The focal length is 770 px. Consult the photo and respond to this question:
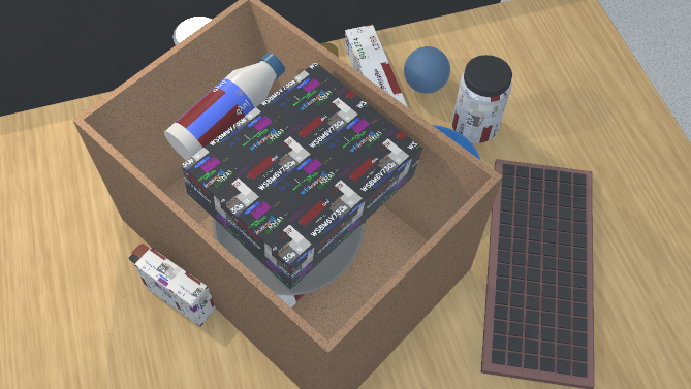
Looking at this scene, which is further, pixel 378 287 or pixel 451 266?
pixel 378 287

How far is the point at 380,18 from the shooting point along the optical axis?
5.051 ft

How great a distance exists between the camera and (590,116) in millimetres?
1105

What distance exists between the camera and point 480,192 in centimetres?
78.0

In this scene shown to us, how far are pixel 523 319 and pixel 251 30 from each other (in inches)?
19.20

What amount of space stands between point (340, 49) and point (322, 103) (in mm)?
352

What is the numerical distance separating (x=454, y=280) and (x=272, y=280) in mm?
226

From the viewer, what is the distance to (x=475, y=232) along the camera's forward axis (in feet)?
2.82

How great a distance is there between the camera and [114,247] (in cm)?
99.0

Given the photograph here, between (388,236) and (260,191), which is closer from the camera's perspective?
(260,191)

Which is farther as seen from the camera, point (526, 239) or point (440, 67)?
point (440, 67)

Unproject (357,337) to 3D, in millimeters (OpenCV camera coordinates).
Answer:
(12, 139, 742)

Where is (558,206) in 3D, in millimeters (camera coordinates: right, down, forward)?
(280, 16, 1010)

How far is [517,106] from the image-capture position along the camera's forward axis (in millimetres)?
1113

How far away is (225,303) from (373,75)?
404mm

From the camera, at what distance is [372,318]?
73.7cm

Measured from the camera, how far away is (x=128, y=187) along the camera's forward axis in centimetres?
84.3
